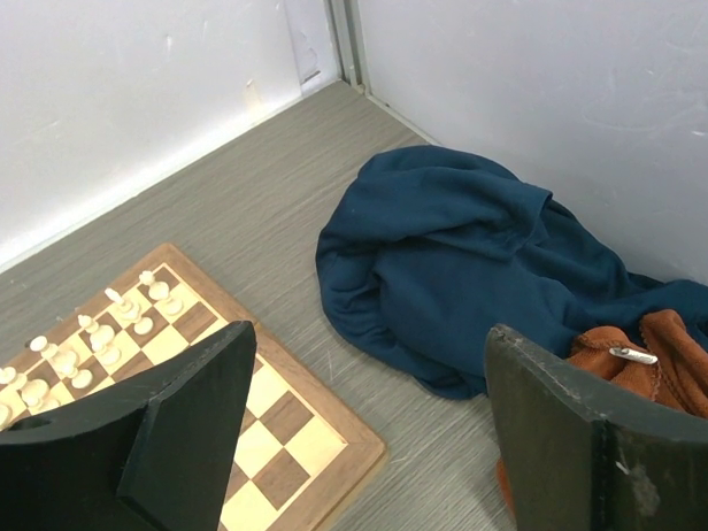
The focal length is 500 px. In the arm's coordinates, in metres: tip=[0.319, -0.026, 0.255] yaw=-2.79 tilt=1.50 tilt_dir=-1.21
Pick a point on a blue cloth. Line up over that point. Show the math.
Blue cloth: at (458, 254)
Where the gripper would land: (420, 504)
Offset right in the picture ≈ 0.041 m
Offset up in the picture ≈ 0.146 m
Picture right, in the arm's axes = (cos(yaw), sin(yaw)) = (cos(-2.79), sin(-2.79)) = (-0.939, -0.344)
Picture up, in the arm's axes = (-sin(yaw), cos(yaw)) = (0.344, -0.939)
Move = offset right × picture right + offset up × picture up = 0.041 × (-0.939, -0.344) + 0.146 × (0.344, -0.939) = (0.012, -0.151) m
Goal = tip + move = (0.319, -0.026) + (0.012, -0.151) = (0.331, -0.177) m
Distance to move = √(0.012² + (-0.151)²) = 0.151 m
Lined up already (within 0.02 m)? 0.151 ≥ 0.02, so no
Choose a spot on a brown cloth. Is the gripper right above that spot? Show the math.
Brown cloth: at (684, 383)
Where the gripper would land: (420, 504)
Offset right in the picture ≈ 0.185 m
Offset up in the picture ≈ 0.062 m
Picture right, in the arm's axes = (cos(yaw), sin(yaw)) = (cos(-2.79), sin(-2.79)) = (-0.939, -0.344)
Picture up, in the arm's axes = (-sin(yaw), cos(yaw)) = (0.344, -0.939)
Move = offset right × picture right + offset up × picture up = 0.185 × (-0.939, -0.344) + 0.062 × (0.344, -0.939) = (-0.152, -0.122) m
Goal = tip + move = (0.319, -0.026) + (-0.152, -0.122) = (0.167, -0.148) m
Distance to move = √((-0.152)² + (-0.122)²) = 0.195 m
Lined up (within 0.02 m)? 0.195 ≥ 0.02, so no
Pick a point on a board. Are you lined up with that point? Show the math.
Board: at (312, 453)
Where the gripper would land: (420, 504)
Offset right in the picture ≈ -0.073 m
Offset up in the picture ≈ 0.030 m
Picture right, in the arm's axes = (cos(yaw), sin(yaw)) = (cos(-2.79), sin(-2.79)) = (-0.939, -0.344)
Picture up, in the arm's axes = (-sin(yaw), cos(yaw)) = (0.344, -0.939)
Move = offset right × picture right + offset up × picture up = -0.073 × (-0.939, -0.344) + 0.030 × (0.344, -0.939) = (0.079, -0.003) m
Goal = tip + move = (0.319, -0.026) + (0.079, -0.003) = (0.398, -0.029) m
Distance to move = √(0.079² + (-0.003)²) = 0.079 m
Lined up (within 0.02 m)? 0.079 ≥ 0.02, so no
